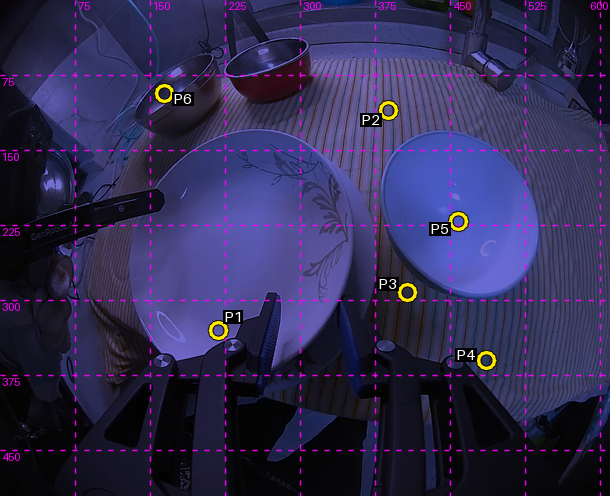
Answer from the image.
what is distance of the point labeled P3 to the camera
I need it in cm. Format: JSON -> {"estimate_cm": 15.3}
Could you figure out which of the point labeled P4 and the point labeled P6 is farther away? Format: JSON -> {"estimate": "point labeled P6"}
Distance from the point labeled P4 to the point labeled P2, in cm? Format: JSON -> {"estimate_cm": 24.8}
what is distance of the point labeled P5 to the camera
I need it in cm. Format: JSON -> {"estimate_cm": 15.0}
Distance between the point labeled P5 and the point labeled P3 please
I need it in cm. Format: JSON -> {"estimate_cm": 6.6}
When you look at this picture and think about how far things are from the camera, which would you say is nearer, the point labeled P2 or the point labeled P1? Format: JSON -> {"estimate": "point labeled P1"}
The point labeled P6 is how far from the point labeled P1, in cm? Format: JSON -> {"estimate_cm": 36.3}
